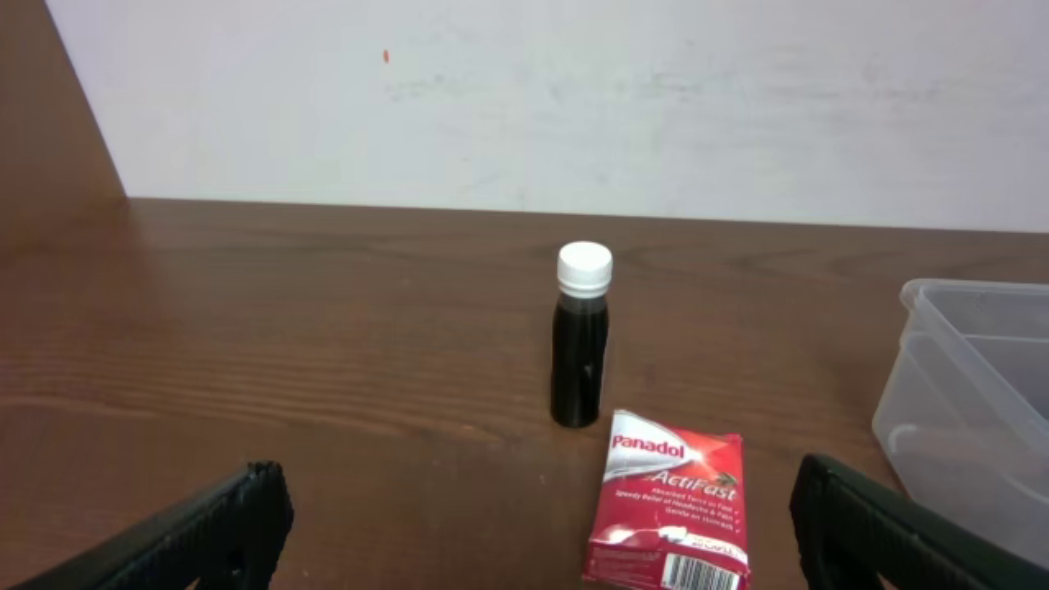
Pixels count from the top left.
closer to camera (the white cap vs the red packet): the red packet
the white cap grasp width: 1.1 inches
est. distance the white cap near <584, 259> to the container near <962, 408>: 7.6 inches
